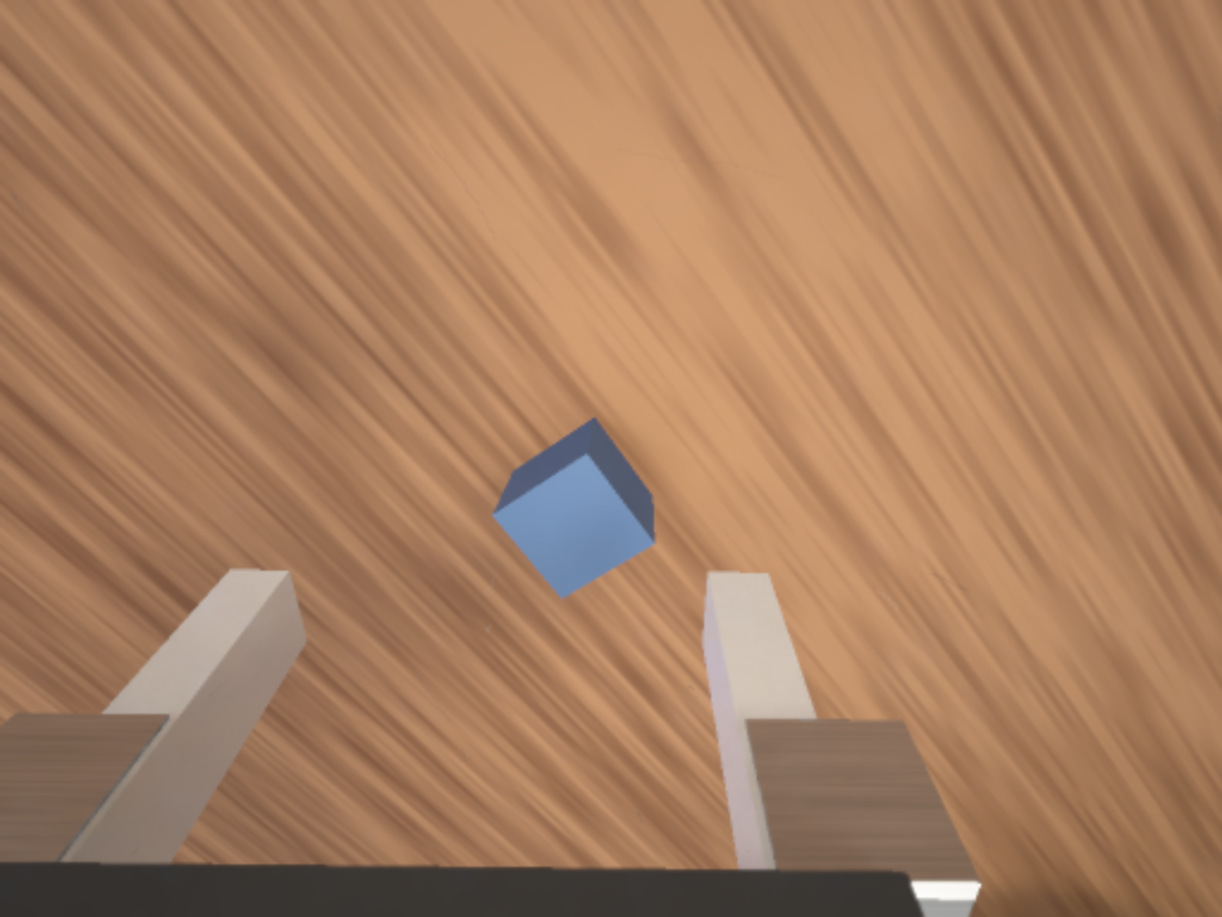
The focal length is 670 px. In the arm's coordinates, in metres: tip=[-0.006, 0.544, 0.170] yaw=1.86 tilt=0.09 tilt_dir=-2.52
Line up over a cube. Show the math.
Cube: pixel (578, 509)
Going straight down, the gripper lands at: (557, 440)
Gap right in the image ~ 0.009 m
Gap up in the image ~ -0.008 m
Image right, in the arm's axes = (cos(yaw), sin(yaw)) = (cos(1.86), sin(1.86)) = (-0.285, 0.958)
Image up, in the arm's axes = (-sin(yaw), cos(yaw)) = (-0.958, -0.285)
Move = gap right * image right + gap up * image up = 0.009 * (-0.285, 0.958) + (-0.008) * (-0.958, -0.285) = (0.005, 0.011) m
Goal = tip + move = (-0.006, 0.544) + (0.005, 0.011) = (-0.001, 0.555) m
Distance to move = sqrt(0.005**2 + 0.011**2) = 0.012 m
Lined up before moving (within 0.02 m)? 0.012 < 0.02, so yes
